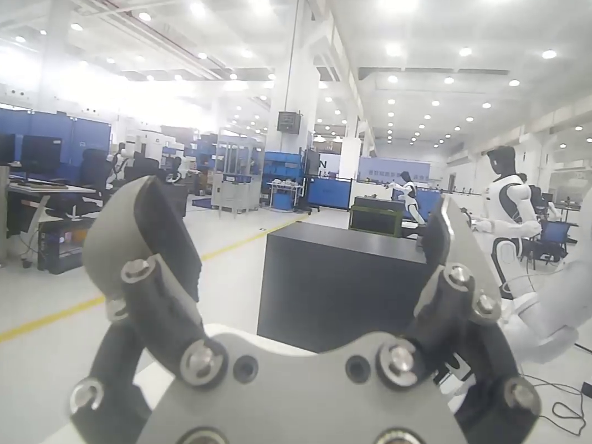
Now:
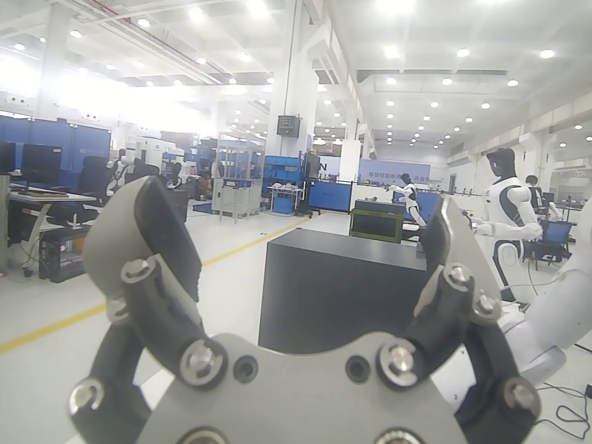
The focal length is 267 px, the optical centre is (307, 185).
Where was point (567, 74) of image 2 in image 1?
[568, 75]
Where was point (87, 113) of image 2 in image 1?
[87, 107]
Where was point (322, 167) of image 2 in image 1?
[322, 164]
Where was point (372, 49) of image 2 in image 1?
[374, 46]
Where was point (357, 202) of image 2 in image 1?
[356, 199]
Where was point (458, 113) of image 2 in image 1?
[459, 113]
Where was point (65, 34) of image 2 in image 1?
[65, 26]
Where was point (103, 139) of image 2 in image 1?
[103, 133]
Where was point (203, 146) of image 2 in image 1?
[203, 141]
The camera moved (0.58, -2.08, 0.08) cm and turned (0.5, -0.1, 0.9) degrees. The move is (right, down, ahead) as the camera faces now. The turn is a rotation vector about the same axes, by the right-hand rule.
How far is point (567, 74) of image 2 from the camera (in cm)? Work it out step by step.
Same point in image 1: (568, 75)
Lens distortion: too large to triangulate
Depth ≈ 630.7 cm
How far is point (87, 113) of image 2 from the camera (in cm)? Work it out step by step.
Same point in image 1: (87, 107)
Lens distortion: too large to triangulate
Depth ≈ 586.1 cm
